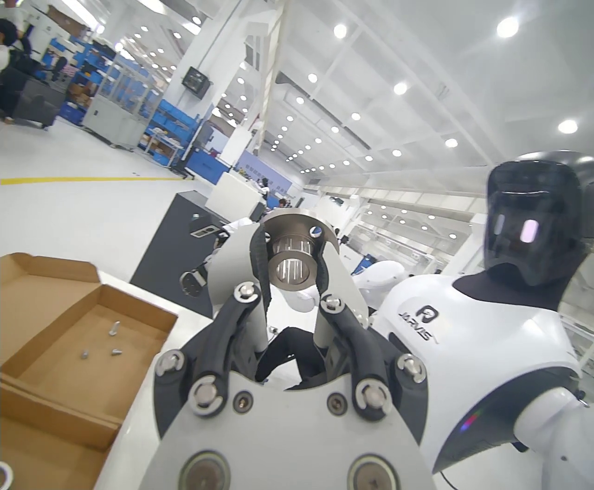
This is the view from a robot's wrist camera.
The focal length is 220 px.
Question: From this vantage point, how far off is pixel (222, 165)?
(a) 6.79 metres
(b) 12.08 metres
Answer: (a)

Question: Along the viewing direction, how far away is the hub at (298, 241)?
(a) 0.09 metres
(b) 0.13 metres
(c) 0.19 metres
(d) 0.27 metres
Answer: (b)

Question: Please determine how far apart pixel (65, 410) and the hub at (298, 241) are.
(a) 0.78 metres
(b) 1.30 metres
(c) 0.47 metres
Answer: (c)

